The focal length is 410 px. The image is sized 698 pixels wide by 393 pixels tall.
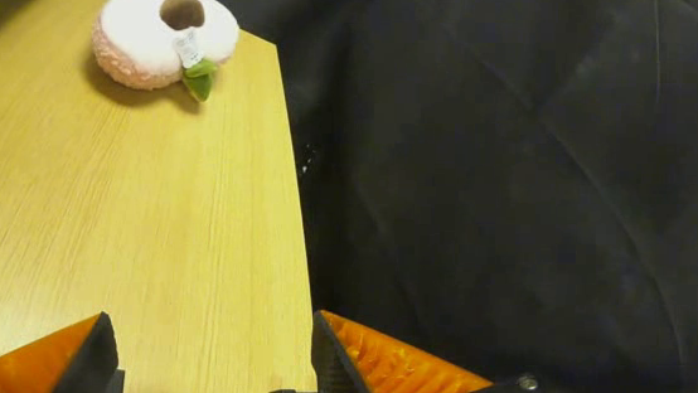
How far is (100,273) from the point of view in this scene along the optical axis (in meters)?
0.27

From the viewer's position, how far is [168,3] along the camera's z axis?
1.263ft

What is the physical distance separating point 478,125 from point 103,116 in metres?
0.60

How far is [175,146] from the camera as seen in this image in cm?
40.9

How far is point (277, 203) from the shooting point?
46.3 cm

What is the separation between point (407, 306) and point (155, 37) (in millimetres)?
657

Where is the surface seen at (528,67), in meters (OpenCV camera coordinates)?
(0.340, -0.235, 0.641)

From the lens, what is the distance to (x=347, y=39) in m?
0.89

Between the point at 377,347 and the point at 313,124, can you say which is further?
the point at 313,124

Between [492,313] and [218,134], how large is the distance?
54.6cm

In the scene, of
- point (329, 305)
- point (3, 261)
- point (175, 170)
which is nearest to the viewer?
point (3, 261)

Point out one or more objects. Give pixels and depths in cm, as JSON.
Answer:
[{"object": "pink plush toy", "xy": [163, 39], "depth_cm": 37.7}]

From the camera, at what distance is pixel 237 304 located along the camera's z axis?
13.69 inches

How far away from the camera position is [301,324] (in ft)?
1.25

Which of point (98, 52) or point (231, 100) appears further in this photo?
point (231, 100)

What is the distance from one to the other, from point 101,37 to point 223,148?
0.682ft

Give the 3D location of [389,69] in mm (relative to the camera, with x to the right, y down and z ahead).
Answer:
(99, -297, 824)

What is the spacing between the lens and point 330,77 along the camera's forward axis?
0.95 metres
